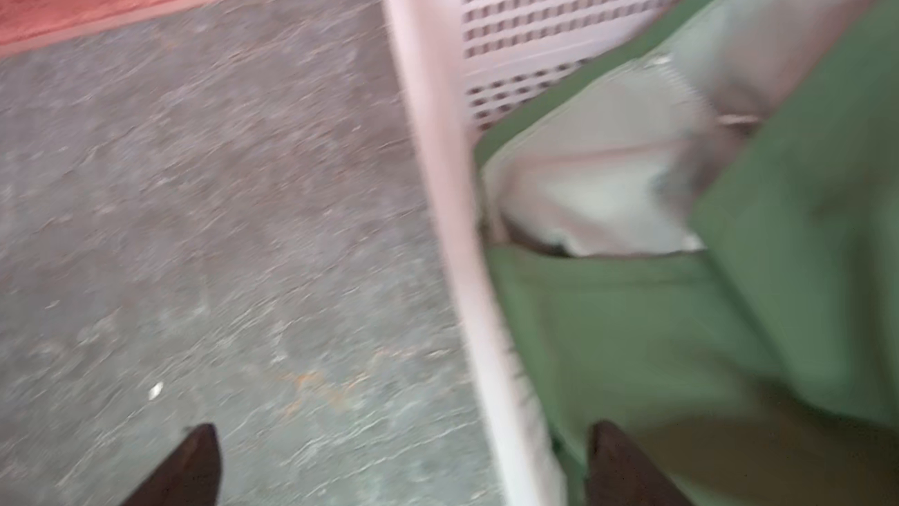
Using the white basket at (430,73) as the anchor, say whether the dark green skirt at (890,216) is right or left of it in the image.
right

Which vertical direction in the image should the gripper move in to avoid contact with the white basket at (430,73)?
down

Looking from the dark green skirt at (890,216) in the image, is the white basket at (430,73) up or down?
up

